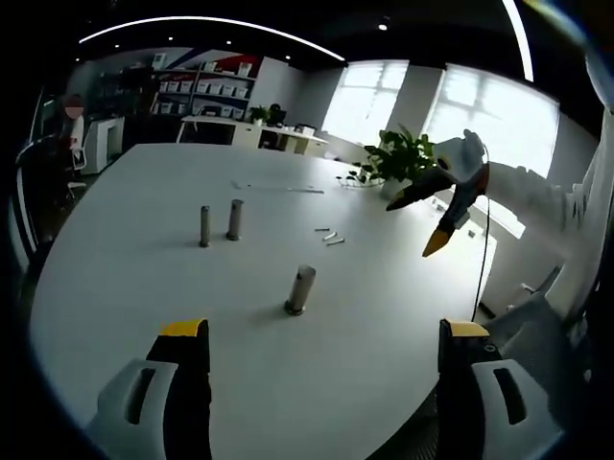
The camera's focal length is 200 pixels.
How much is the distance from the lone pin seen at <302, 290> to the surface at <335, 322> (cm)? About 6.9 cm apart.
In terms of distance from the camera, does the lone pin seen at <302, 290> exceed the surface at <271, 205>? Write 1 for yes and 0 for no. 0
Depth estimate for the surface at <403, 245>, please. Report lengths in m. It's roughly 0.511 m from the lens.
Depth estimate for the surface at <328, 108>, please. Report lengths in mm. Looks like 3859 mm.
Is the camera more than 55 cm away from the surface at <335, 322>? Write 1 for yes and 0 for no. 0
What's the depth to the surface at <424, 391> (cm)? About 16.9 cm from the camera.
